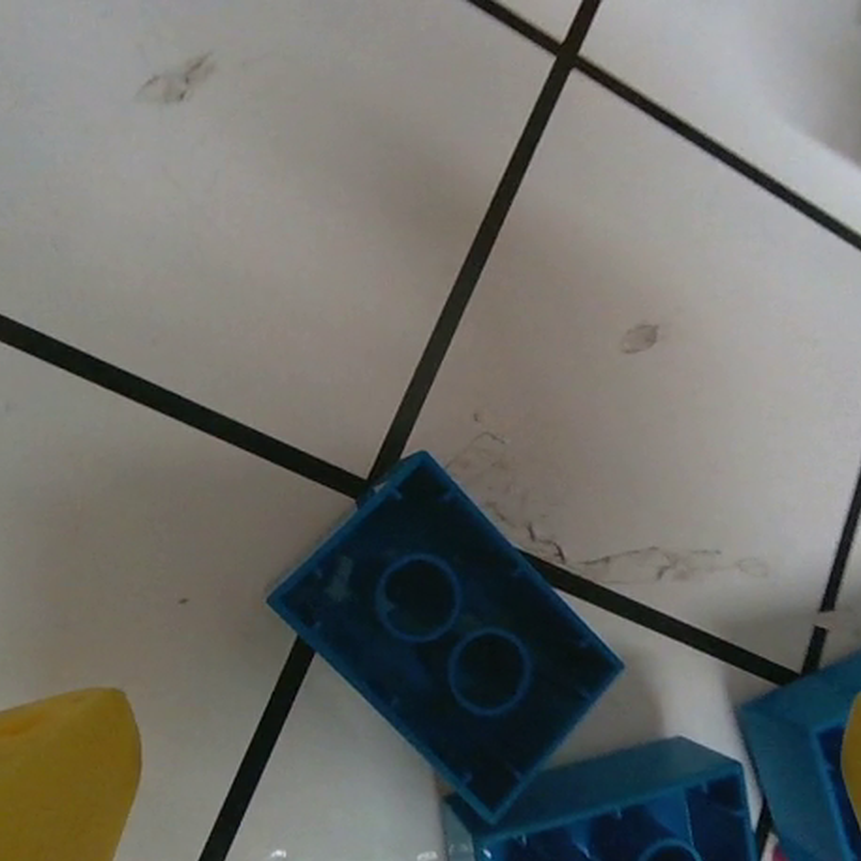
To put a marker next to the blue lego at <416, 600> on the side farthest from the blue brick at <645, 822>, should it go on the right or left of the blue lego at <416, 600> in the photo? Left
In the horizontal range covered by the blue brick at <645, 822> and the blue lego at <416, 600>, is the blue brick at <645, 822> at the right or left end? Right
